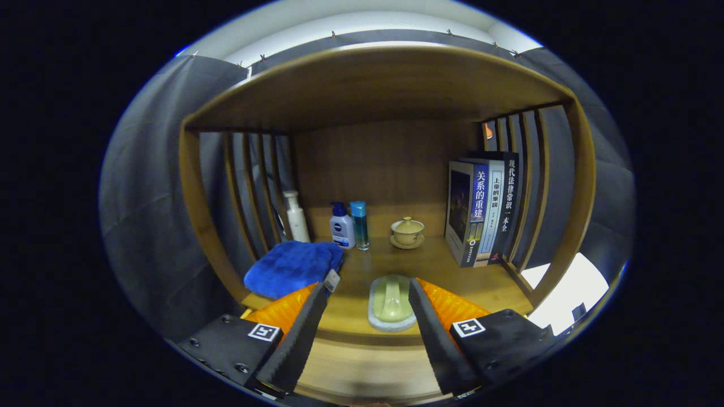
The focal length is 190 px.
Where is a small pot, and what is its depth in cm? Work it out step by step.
Position in the image: (408, 228)
Endpoints: (394, 238), (422, 223)
Size in pixels = sqrt((422 - 394)**2 + (238 - 223)**2) = 32 px
Actual size ~ 8.2 cm
Distance from the camera = focal length * actual size / size in pixels = 190 * 8.2 / 32 = 48.7 cm
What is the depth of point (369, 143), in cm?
47.7
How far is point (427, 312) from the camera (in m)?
0.093
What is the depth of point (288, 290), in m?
0.263
